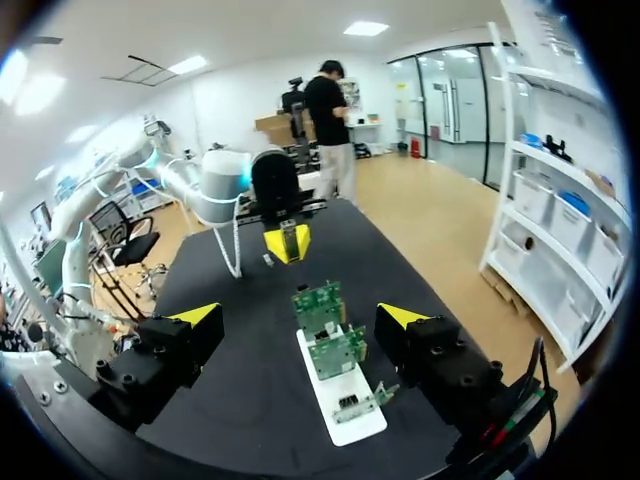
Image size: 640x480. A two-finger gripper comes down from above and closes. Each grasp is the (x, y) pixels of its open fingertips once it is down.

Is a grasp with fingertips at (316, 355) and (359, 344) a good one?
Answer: No

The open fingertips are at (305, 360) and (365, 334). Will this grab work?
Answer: Yes

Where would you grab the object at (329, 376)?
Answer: [[305, 358], [368, 339]]

